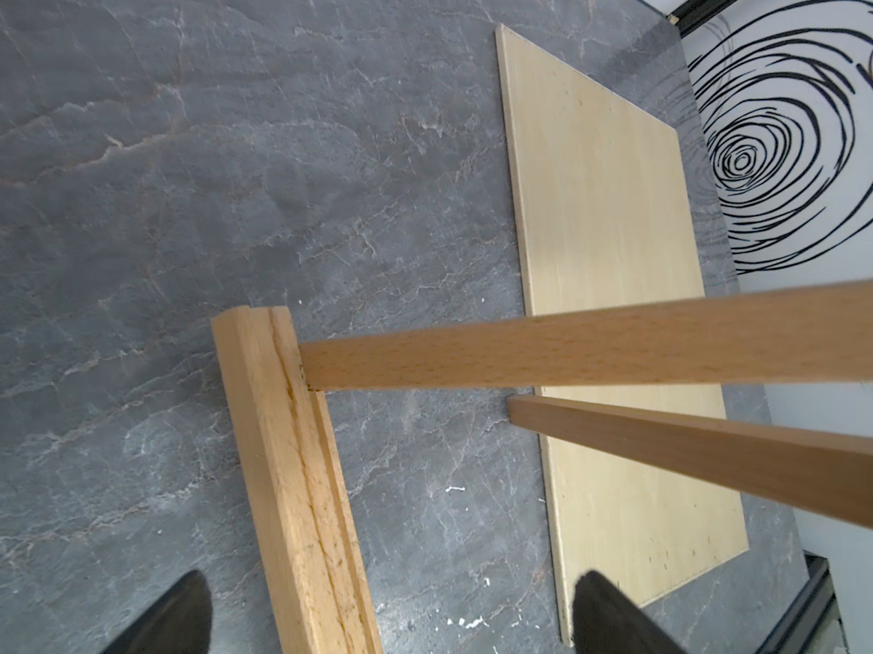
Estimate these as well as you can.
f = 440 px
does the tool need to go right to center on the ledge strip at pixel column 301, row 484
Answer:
No
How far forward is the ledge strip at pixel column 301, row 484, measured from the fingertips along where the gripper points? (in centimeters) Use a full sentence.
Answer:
The remaining forward travel before the fingers are even with the ledge strip at pixel column 301, row 484 is 5.8 centimeters.
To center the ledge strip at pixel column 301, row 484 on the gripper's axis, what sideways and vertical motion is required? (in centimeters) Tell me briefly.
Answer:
Move 3.4 centimeters left and 2.8 centimeters down.
